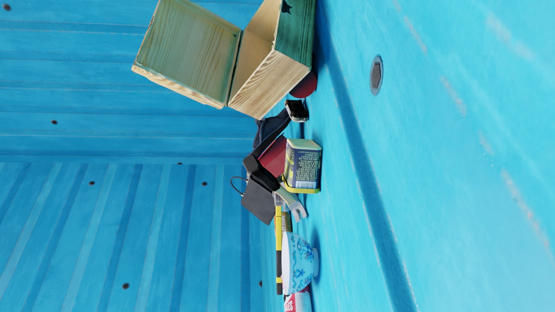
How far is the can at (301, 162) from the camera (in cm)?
94.1
